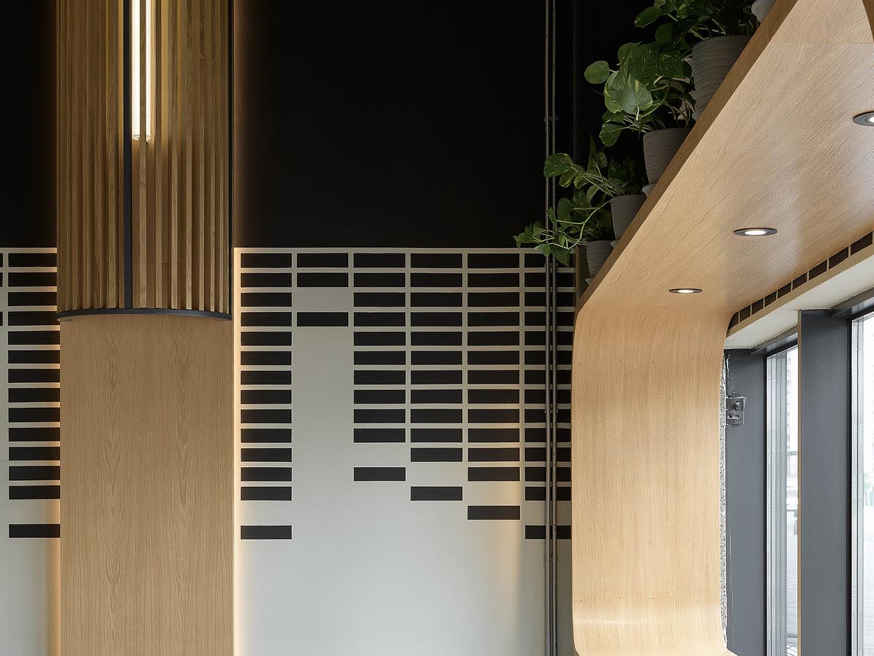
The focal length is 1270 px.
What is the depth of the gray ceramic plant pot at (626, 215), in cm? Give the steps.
Edge pixels: (643, 193), (614, 238)
Real span ≈ 13.0 cm
Apparent span = sqrt((643 - 614)^2 + (238 - 193)^2) = 54 px
Distance from the camera = focal length * real span / apparent span = 1270 * 13.0 / 54 = 305.7 cm
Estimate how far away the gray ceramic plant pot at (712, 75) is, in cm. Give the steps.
Edge pixels: (748, 37), (695, 118)
Real span ≈ 15.4 cm
Apparent span = sqrt((748 - 695)^2 + (118 - 37)^2) = 97 px
Distance from the camera = focal length * real span / apparent span = 1270 * 15.4 / 97 = 201.6 cm
